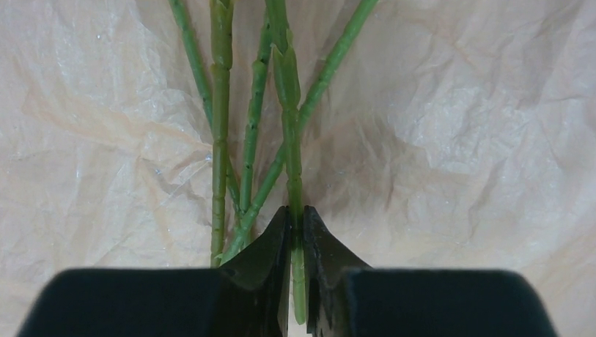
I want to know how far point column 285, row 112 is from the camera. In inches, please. 5.2
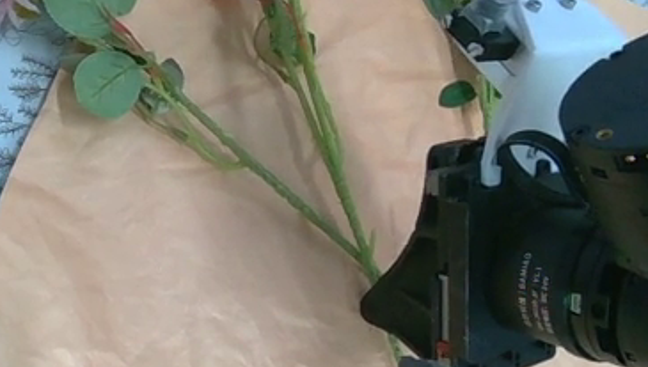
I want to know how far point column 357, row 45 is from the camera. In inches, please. 19.2
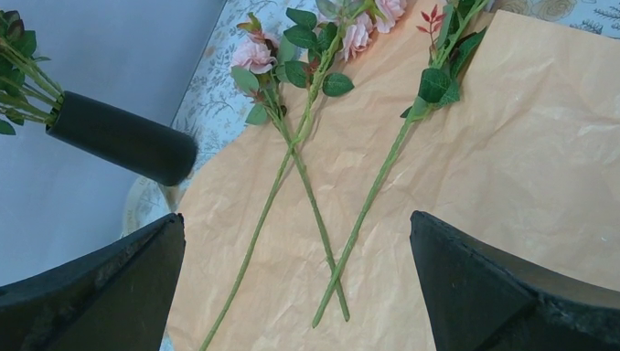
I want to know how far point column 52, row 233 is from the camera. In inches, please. 30.4
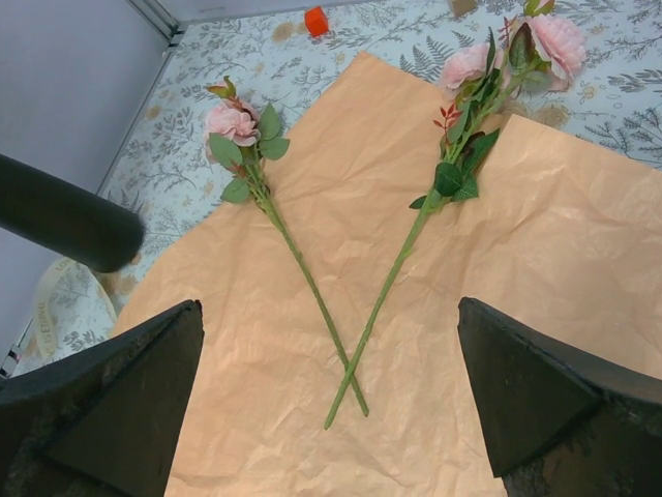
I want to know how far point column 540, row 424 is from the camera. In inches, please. 3.5
